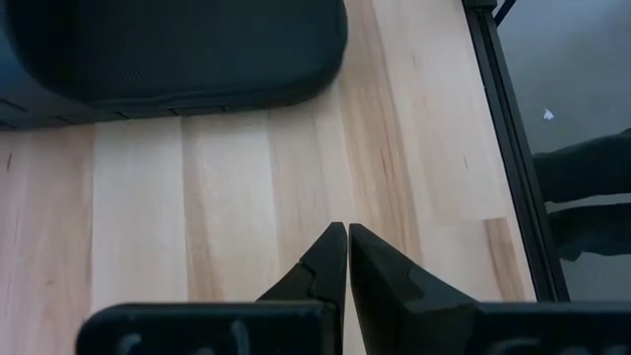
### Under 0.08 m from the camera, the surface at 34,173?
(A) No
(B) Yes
A

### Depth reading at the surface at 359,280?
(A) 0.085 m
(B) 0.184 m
A

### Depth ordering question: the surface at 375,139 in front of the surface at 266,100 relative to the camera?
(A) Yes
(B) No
B

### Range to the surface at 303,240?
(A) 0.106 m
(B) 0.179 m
B

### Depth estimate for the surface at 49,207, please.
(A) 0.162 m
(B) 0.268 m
A

